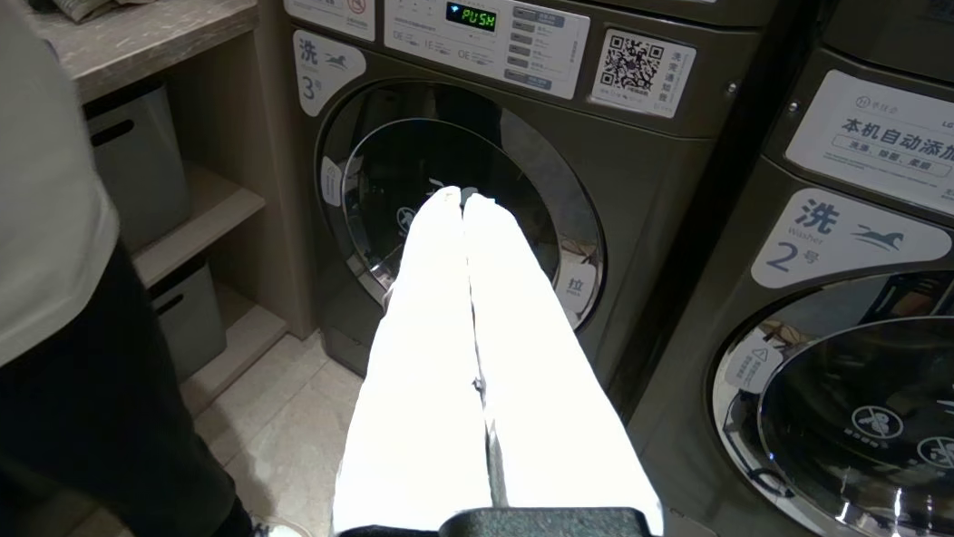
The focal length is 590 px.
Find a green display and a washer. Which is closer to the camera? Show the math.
Green display: pixel (465, 15), depth ≈ 76.7 cm
Washer: pixel (462, 94), depth ≈ 84.9 cm
Depths: 76.7 < 84.9
Closer: green display
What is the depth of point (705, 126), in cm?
71.3
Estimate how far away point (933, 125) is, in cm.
56.6
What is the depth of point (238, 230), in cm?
148.1
